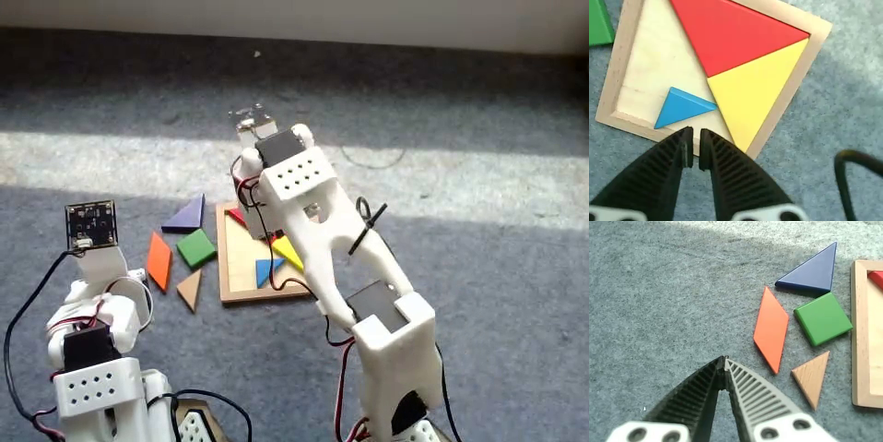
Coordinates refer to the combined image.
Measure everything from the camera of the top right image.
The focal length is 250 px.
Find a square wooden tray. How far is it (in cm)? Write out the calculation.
Pixel: (621, 42)
Endpoints: (616, 32), (794, 92)
Size in pixels = √((794 − 616)² + (92 − 32)²) = 188 px
Real size ≈ 12.1 cm
Distance from the camera = focal length × real size ÷ size in pixels = 250 × 12.1 ÷ 188 = 16.1 cm
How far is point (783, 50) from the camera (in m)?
0.157
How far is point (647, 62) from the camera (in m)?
0.168
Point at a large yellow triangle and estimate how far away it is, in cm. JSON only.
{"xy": [755, 93], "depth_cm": 16.8}
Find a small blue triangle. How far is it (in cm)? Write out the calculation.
Pixel: (679, 109)
Endpoints: (676, 88), (686, 118)
Size in pixels = √((686 − 676)² + (118 − 88)²) = 32 px
Real size ≈ 2.2 cm
Distance from the camera = focal length × real size ÷ size in pixels = 250 × 2.2 ÷ 32 = 17.2 cm
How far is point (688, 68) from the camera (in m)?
0.169
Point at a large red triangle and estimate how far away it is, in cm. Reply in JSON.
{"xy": [728, 32], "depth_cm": 15.3}
